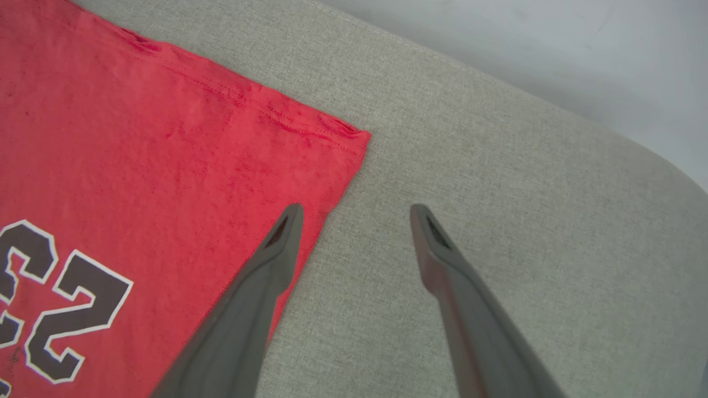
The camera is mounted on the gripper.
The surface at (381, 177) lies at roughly 187 millimeters from the camera.
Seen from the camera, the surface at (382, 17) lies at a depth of 339 millimeters.
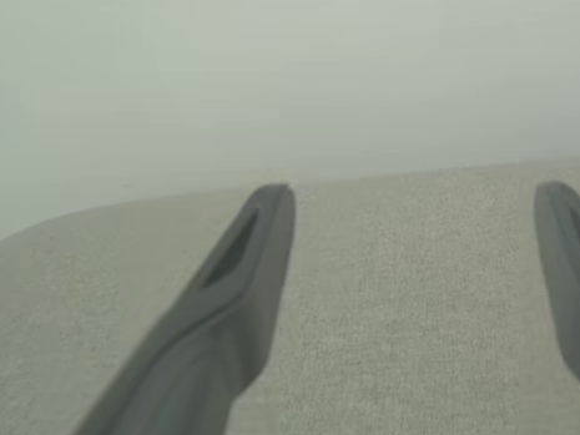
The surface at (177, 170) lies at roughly 708 millimeters from the camera.
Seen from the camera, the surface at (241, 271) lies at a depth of 87 millimeters.
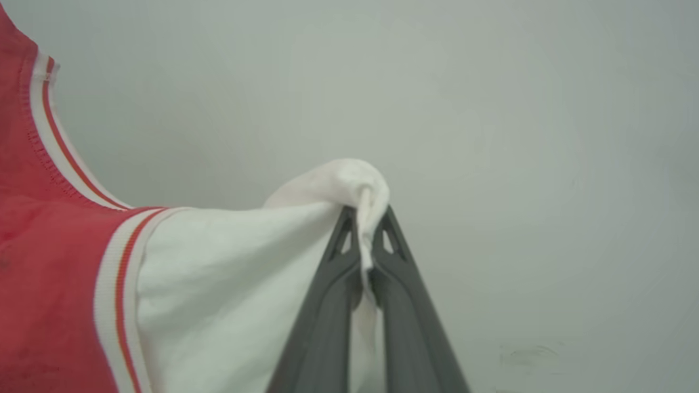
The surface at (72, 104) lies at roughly 599 millimeters from the camera.
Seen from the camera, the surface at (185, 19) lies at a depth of 498 millimeters.
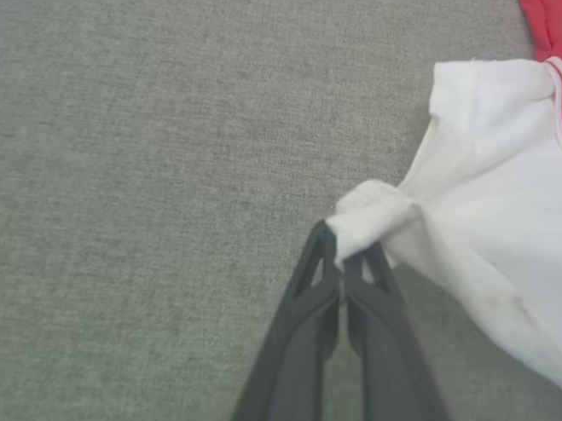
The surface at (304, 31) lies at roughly 190 millimeters from the camera.
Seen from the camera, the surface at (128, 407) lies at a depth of 129 millimeters.
